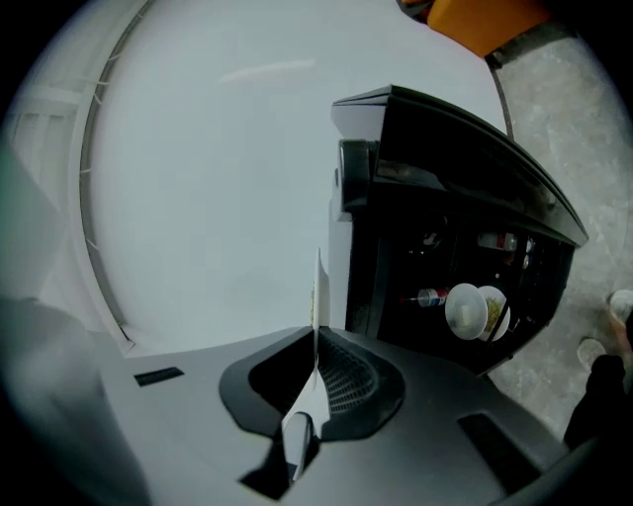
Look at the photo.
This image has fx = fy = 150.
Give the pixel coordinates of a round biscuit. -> No round biscuit visible.
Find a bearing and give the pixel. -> No bearing in this image.
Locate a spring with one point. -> No spring in this image.
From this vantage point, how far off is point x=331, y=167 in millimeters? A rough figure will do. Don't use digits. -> Three hundred ninety-six millimetres.
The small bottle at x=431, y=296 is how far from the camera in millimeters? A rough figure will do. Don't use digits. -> Three hundred ninety-three millimetres.
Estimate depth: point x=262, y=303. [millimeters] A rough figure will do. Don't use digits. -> Five hundred twenty-one millimetres.
